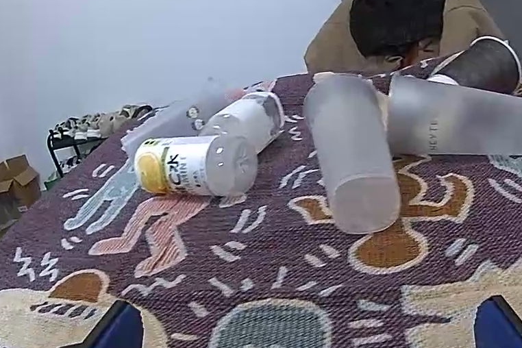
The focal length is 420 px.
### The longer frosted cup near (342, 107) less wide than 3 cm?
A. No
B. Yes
A

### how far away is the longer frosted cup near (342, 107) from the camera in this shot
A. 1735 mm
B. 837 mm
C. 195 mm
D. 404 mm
D

